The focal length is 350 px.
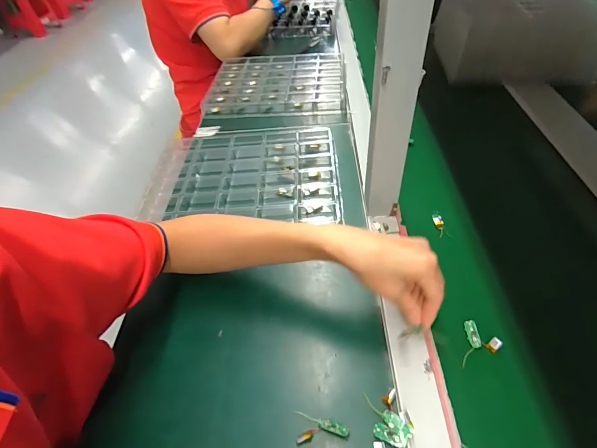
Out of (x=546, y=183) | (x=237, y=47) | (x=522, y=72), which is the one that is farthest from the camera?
(x=237, y=47)

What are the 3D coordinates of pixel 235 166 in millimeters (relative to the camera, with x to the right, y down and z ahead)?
(-102, -95, 577)

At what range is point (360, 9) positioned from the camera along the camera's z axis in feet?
3.970

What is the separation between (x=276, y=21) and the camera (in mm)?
943

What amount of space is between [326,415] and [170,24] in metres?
0.965

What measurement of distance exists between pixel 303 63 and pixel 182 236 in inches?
22.39

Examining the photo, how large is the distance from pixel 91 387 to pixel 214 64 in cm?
84.5

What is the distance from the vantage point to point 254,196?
20.85 inches

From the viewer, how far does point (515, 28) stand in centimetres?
61.1

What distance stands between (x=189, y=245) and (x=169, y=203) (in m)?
0.191

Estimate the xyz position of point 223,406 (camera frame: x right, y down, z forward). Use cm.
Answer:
(-7.1, 17.4, 33.6)

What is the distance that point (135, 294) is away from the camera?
33.2cm

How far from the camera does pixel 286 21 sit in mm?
958

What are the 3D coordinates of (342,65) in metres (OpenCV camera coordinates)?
(0.102, -0.361, 0.783)

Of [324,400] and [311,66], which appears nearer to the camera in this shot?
[324,400]

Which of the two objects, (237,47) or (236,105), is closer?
(236,105)

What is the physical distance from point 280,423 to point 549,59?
2.593 feet

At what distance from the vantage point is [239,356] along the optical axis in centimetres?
37.1

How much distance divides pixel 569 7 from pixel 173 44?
2.965 feet

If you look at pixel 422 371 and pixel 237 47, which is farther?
pixel 237 47

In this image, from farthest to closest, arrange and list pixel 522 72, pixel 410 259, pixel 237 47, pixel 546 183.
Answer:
pixel 237 47, pixel 522 72, pixel 546 183, pixel 410 259

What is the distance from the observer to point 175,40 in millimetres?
934

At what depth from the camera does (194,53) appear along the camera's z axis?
936 mm
